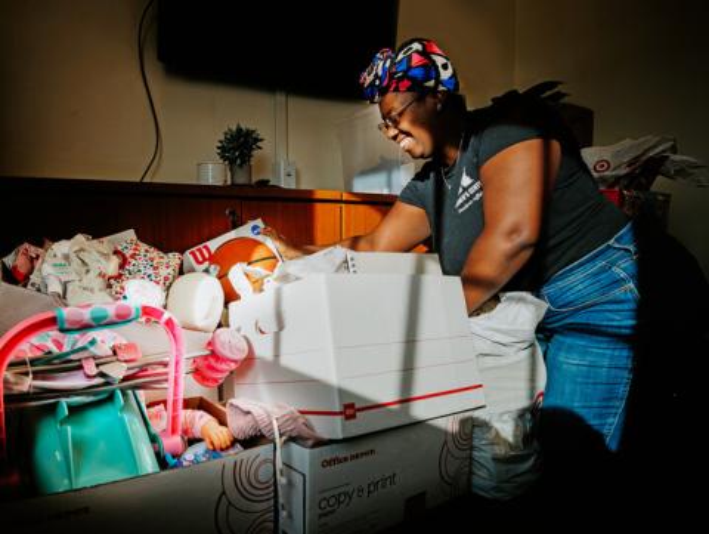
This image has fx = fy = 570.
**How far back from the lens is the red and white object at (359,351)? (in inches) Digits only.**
41.5

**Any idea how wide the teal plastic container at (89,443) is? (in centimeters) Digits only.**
20.4

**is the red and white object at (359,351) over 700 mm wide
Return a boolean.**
false

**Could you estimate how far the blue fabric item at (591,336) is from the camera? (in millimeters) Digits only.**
1325

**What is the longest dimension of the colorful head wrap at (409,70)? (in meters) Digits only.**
0.237

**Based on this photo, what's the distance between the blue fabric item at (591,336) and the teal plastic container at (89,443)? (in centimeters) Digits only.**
107.2

